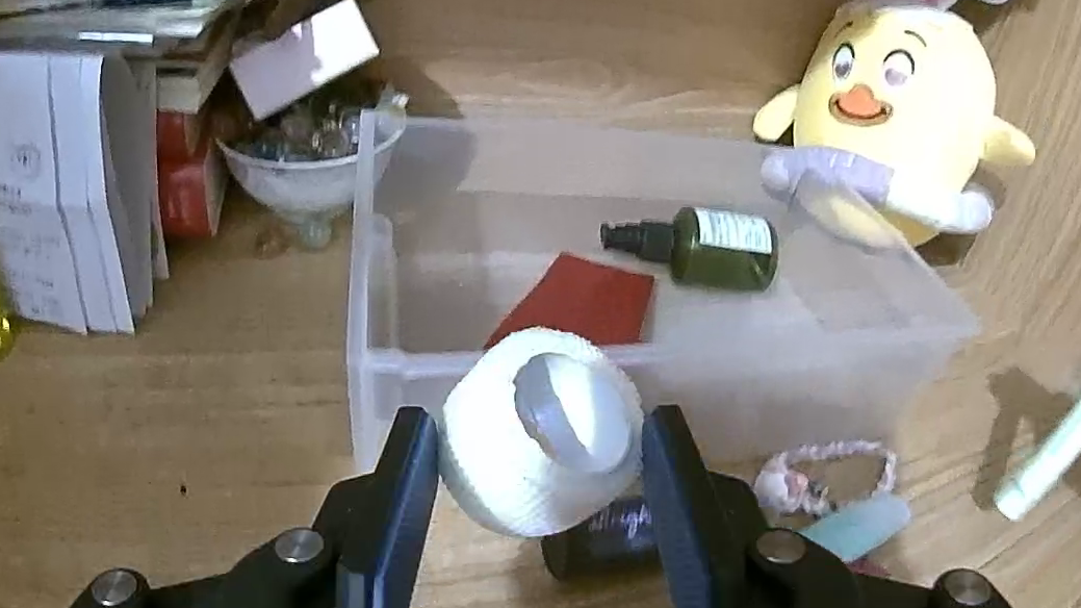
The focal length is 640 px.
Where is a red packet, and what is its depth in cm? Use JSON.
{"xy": [585, 300], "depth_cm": 30.7}
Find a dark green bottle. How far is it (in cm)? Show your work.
Pixel: (699, 245)
Endpoints: (599, 242), (777, 254)
Apparent size = √((777 − 599)² + (254 − 242)²) = 178 px
Physical size ≈ 9.6 cm
Depth = focal length × physical size ÷ apparent size = 640 × 9.6 ÷ 178 = 34.5 cm
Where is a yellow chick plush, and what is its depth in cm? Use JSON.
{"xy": [897, 133], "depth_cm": 35.4}
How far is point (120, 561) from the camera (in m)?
0.17
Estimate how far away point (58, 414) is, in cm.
20.7
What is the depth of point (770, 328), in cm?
33.3
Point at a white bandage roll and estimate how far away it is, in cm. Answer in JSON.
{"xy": [543, 446], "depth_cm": 11.3}
